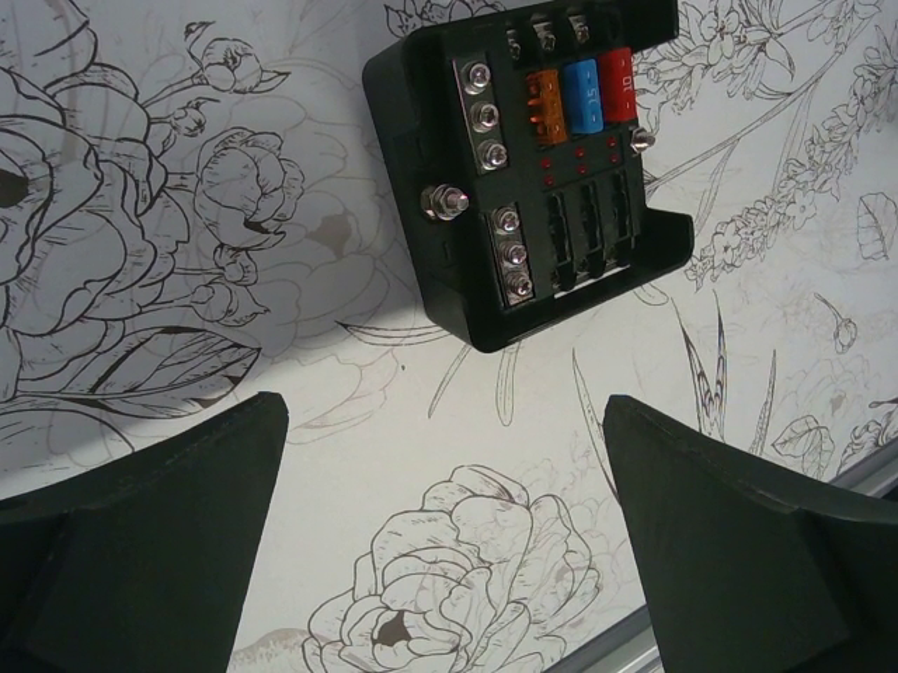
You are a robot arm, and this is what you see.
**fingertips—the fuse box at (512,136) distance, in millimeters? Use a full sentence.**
The straight-line distance between the gripper tips and the fuse box at (512,136) is 78 millimeters.

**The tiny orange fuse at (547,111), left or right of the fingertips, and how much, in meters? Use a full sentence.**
To line the gripper up with the tiny orange fuse at (547,111), it needs to move 0.033 meters to the right.

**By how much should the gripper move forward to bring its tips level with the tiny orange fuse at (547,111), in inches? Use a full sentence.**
To be level with the tiny orange fuse at (547,111), the gripper must still advance 2.4 inches.

